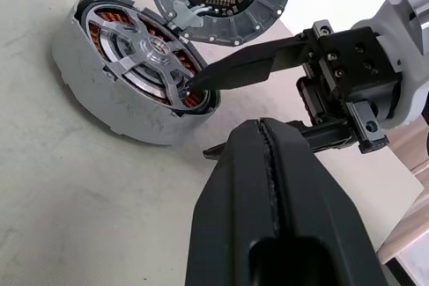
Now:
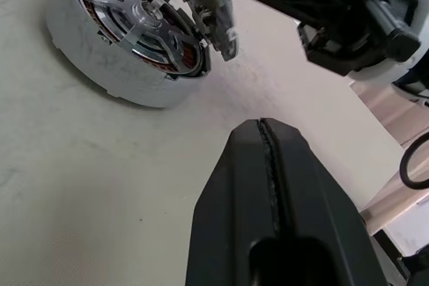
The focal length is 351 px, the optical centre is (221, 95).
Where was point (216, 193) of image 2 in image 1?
on the gripper
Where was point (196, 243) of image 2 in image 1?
on the gripper
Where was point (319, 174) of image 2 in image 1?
on the gripper
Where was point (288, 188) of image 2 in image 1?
on the gripper
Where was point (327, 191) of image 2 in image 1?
on the gripper
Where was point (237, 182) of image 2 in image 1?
on the gripper
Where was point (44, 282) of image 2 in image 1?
out of view
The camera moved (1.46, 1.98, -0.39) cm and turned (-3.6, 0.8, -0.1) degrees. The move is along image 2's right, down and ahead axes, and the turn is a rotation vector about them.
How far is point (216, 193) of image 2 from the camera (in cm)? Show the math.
Same point in image 1: it moves with the camera, so can't triangulate
Estimated depth ≈ 6.9 cm
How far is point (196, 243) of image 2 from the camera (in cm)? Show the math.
Same point in image 1: it moves with the camera, so can't triangulate
Estimated depth ≈ 6.1 cm
